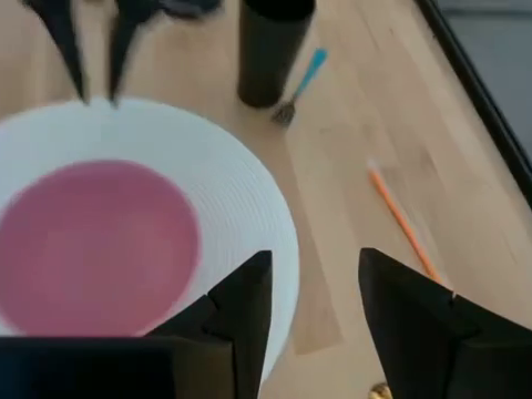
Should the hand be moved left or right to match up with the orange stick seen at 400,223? right
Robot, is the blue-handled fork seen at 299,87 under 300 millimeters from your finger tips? no
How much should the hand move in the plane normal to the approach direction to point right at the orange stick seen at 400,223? right 0.128 meters, down 0.111 meters
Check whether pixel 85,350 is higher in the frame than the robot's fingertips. no
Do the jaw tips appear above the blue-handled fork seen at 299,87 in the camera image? no
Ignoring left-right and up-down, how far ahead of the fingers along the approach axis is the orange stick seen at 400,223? roughly 0.276 meters
